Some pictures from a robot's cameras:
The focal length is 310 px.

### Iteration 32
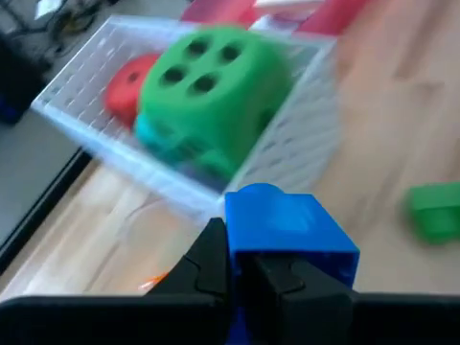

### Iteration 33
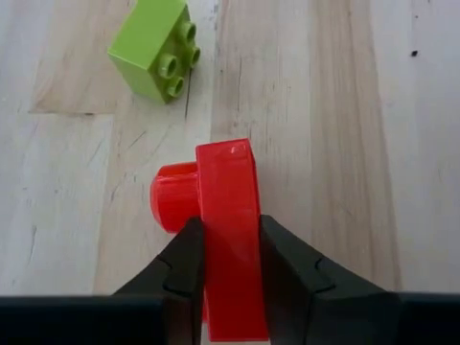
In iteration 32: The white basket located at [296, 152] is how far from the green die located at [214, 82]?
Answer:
9.5cm.
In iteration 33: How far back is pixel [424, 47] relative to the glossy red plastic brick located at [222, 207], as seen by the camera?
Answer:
2.5cm.
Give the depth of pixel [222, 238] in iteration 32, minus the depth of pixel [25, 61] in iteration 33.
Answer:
-3.9cm.
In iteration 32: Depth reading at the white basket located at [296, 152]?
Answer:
24.5cm.
